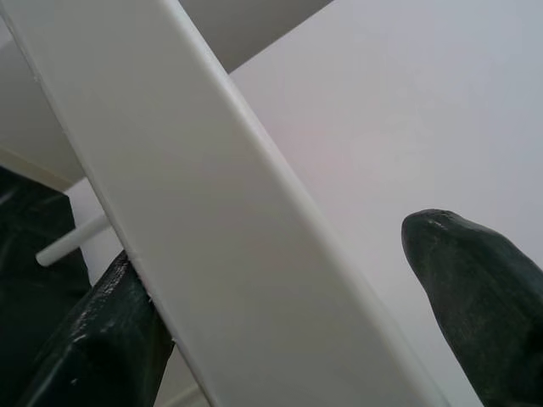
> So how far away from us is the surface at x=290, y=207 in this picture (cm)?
6.7
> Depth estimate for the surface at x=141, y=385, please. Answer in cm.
6.5
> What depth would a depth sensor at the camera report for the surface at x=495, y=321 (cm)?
6.2
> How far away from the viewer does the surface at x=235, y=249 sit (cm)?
6.7
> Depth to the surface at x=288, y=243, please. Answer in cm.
6.6
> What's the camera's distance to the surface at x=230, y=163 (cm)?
6.9
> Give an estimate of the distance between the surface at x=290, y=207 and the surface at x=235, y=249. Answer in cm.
1.3
